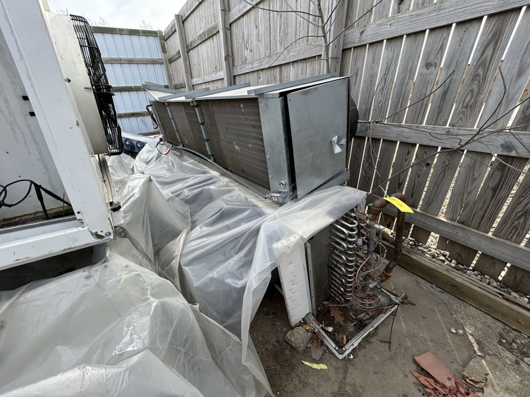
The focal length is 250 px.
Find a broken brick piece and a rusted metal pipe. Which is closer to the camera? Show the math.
Broken brick piece: at (436, 369), depth ≈ 108.1 cm
Rusted metal pipe: at (396, 241), depth ≈ 125.2 cm
Depths: 108.1 < 125.2
Closer: broken brick piece
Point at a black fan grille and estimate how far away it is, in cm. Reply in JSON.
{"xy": [98, 83], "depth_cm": 109.7}
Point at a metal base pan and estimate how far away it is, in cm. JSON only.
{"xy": [357, 337], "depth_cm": 118.1}
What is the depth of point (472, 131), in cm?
116.9
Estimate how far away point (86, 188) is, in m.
0.668
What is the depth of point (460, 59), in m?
1.145
